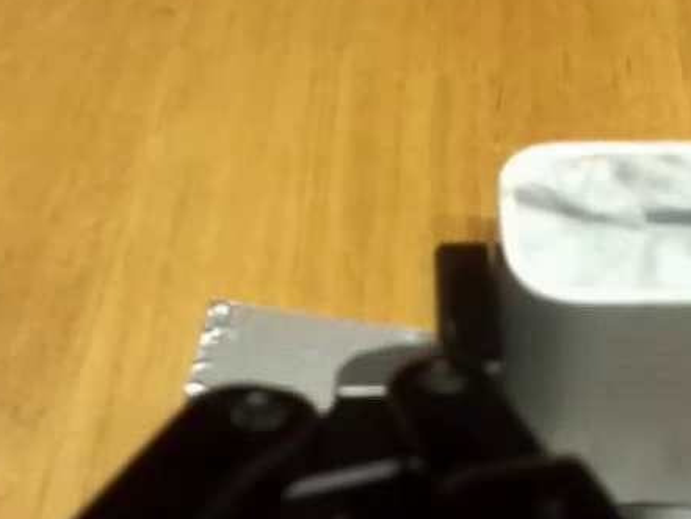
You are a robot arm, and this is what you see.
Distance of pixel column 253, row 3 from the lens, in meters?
0.292
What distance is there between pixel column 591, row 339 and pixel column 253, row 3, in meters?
0.176
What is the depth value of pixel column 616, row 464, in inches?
6.3
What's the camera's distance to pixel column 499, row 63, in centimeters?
28.1
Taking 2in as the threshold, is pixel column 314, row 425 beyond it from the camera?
yes
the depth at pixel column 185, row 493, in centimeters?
10.4
